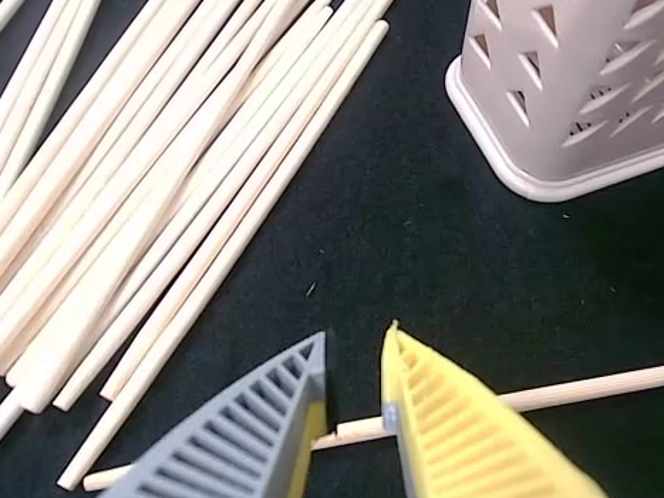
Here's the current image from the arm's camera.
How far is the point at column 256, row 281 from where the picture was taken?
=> ~20.4 cm
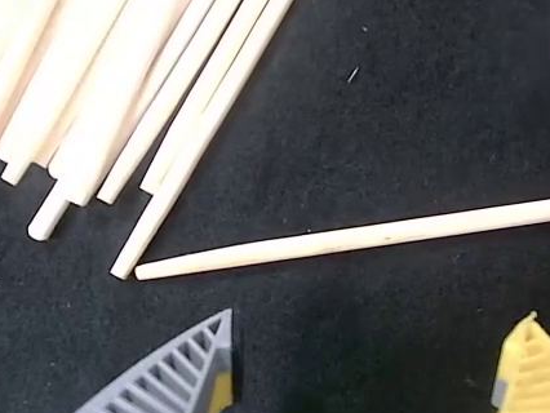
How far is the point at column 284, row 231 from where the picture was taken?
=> ~15.9 cm
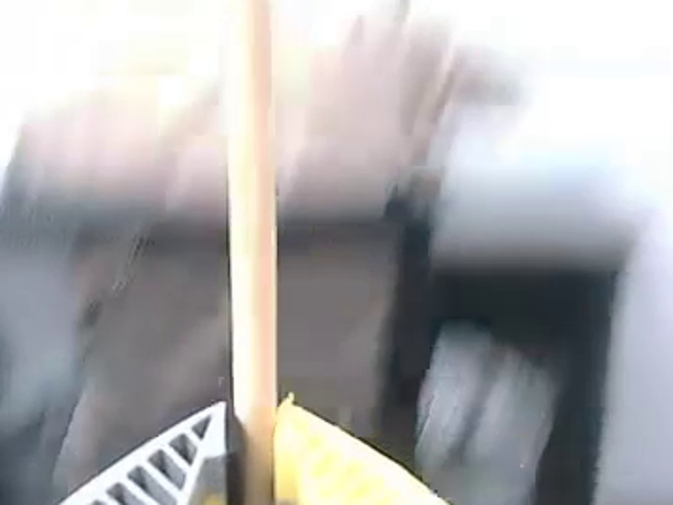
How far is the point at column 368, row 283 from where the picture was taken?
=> ~64.7 cm
